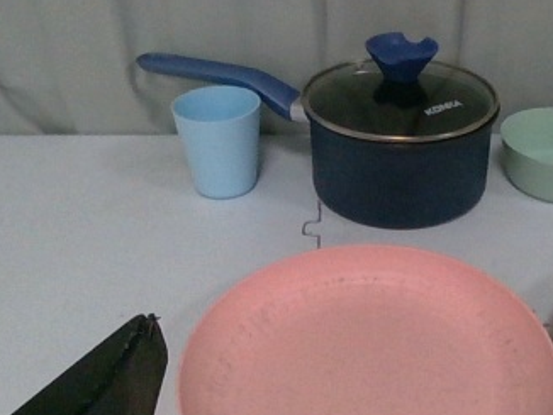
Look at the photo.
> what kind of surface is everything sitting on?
a flat white surface
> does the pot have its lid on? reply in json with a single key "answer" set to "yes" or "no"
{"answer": "yes"}
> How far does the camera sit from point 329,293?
around 19.4 in
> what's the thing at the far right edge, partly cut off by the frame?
a light green bowl
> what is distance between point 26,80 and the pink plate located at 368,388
around 18.6 in
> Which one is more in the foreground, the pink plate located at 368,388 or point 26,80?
the pink plate located at 368,388
